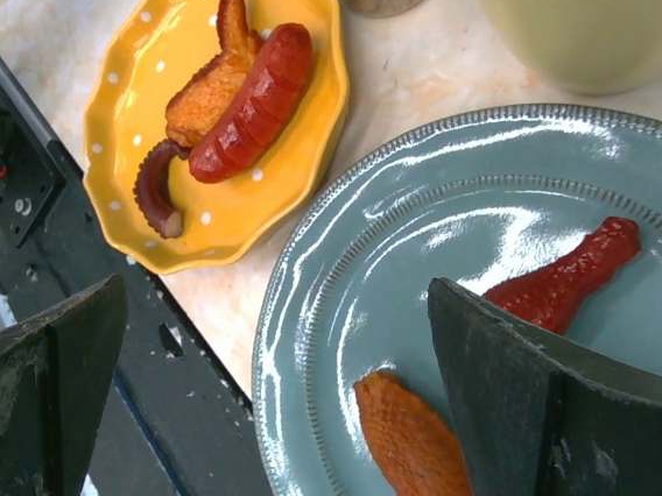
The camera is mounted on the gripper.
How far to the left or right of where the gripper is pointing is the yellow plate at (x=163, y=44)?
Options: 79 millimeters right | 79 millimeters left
79 millimeters left
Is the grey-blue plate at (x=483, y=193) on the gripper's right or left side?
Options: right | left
right
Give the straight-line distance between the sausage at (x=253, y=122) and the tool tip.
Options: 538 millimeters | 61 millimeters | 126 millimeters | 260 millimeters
126 millimeters
